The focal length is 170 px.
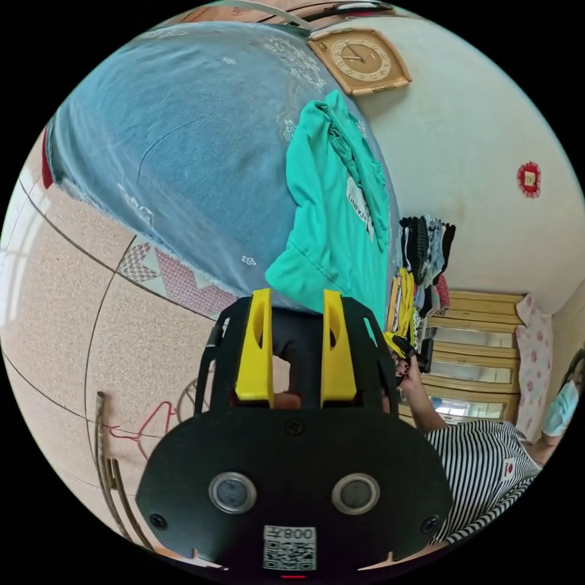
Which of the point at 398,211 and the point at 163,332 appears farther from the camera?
the point at 398,211

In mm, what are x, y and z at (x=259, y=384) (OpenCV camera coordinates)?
(-15, 36, 64)

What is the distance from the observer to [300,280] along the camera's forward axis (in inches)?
10.95

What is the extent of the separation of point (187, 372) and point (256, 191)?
0.89 meters

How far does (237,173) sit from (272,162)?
70 mm

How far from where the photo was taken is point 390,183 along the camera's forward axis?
958 millimetres

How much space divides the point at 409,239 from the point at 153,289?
166.4 cm

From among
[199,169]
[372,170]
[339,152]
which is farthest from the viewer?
[372,170]

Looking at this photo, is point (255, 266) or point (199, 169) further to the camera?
point (255, 266)

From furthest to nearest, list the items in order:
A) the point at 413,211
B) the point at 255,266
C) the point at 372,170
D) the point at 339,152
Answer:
the point at 413,211 > the point at 372,170 > the point at 339,152 > the point at 255,266

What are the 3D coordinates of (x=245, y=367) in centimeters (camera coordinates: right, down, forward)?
(-2.2, 3.1, 7.0)

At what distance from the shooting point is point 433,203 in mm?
1000

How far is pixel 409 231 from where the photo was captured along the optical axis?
1151 millimetres

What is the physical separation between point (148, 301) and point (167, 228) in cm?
52.5

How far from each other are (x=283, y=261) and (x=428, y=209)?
1570 mm

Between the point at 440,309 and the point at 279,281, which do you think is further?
the point at 440,309

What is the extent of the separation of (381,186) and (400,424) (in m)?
0.95

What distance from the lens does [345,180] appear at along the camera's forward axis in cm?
40.3

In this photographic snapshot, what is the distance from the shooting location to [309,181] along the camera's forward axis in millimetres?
231

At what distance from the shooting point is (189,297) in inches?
28.34

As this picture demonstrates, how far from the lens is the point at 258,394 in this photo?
2.39 inches

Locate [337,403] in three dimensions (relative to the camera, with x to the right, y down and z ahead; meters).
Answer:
(0.017, 0.044, 0.062)

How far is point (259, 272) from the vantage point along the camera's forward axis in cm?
32.0
